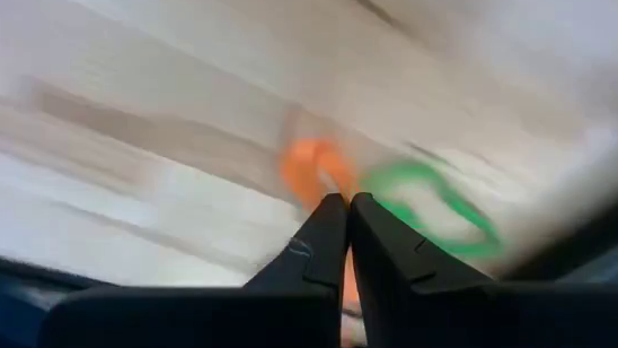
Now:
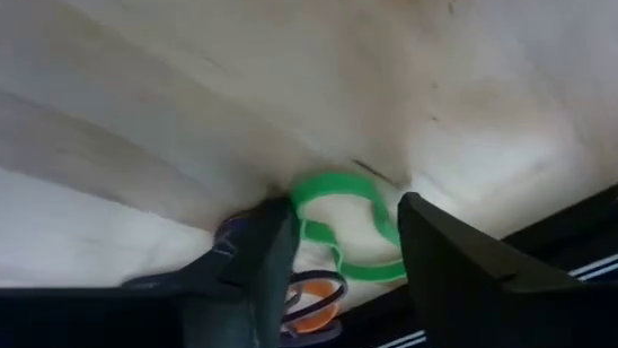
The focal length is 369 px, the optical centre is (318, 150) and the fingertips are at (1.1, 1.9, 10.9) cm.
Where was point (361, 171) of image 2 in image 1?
[423, 156]
